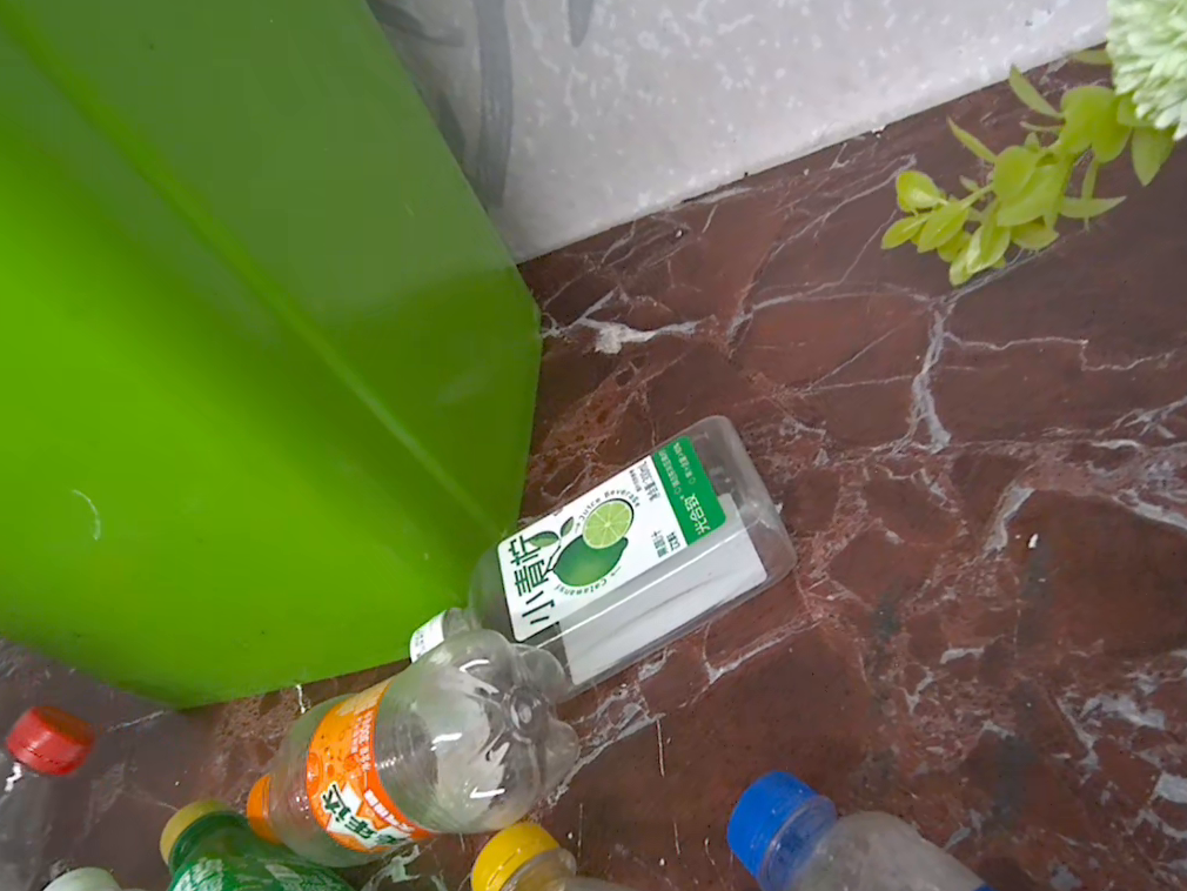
In a 1x2 grid whose cells are indexed by decreasing x, which cell contains the lime-green bin at column 55, row 303, column 1 or column 0?
column 1

Hit the lime-green bin at column 55, row 303 sideways toward the nearest side edge of the frame. Which way is that, left or right?
left

